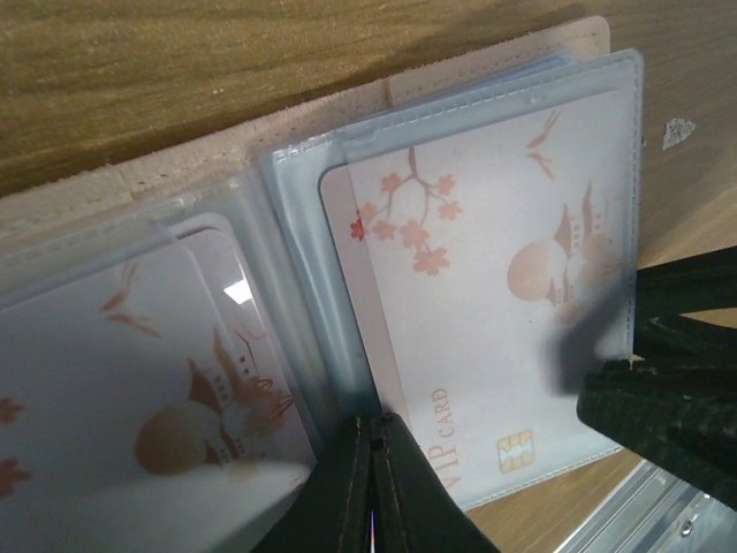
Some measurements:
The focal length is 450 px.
the surface at column 366, row 166 to the surface at column 287, row 251 straight line ... 2 cm
range to the surface at column 470, row 112 ... 7 cm
depth to the surface at column 426, row 187 ... 7 cm
depth at the surface at column 287, row 251 ... 7 cm
